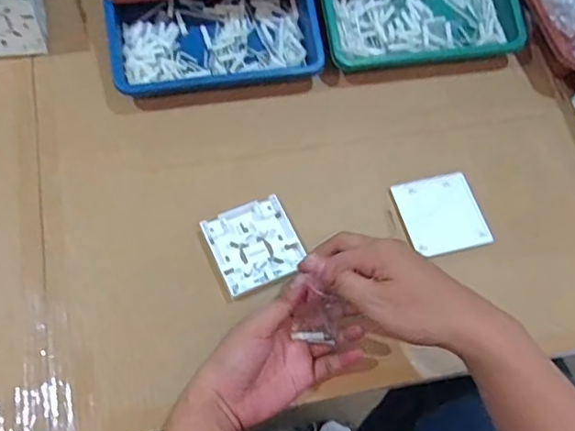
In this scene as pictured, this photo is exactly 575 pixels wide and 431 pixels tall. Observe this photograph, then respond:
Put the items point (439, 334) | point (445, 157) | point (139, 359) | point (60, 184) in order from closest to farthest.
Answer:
point (439, 334) < point (139, 359) < point (60, 184) < point (445, 157)

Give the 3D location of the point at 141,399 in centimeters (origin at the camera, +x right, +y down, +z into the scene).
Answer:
(-13.4, 16.9, 48.2)

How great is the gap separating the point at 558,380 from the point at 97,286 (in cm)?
40.9

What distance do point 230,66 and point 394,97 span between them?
196 mm

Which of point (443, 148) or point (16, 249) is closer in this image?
point (16, 249)

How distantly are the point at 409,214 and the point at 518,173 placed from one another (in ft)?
0.471

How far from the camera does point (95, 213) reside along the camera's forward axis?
22.17 inches

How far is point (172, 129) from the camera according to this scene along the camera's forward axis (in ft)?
2.015

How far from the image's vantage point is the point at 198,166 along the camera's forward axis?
60.5 centimetres

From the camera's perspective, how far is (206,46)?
25.38 inches

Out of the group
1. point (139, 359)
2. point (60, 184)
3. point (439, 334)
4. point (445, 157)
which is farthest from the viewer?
point (445, 157)

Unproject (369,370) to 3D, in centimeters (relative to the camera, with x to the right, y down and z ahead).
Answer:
(7.7, 14.7, 51.1)

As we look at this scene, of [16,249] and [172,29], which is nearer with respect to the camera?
[16,249]

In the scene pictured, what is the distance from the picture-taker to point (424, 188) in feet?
1.992

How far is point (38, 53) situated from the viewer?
63.5 cm

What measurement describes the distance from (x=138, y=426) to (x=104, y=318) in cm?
10.9

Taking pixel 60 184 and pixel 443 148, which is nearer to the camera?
pixel 60 184

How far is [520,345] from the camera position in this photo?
0.394 m

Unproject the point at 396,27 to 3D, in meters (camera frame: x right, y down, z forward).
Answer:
(0.131, -0.227, 0.676)

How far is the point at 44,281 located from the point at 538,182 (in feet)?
1.781

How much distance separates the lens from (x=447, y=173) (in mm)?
620

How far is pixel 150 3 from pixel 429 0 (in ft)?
1.125

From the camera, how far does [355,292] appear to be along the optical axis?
1.367 ft
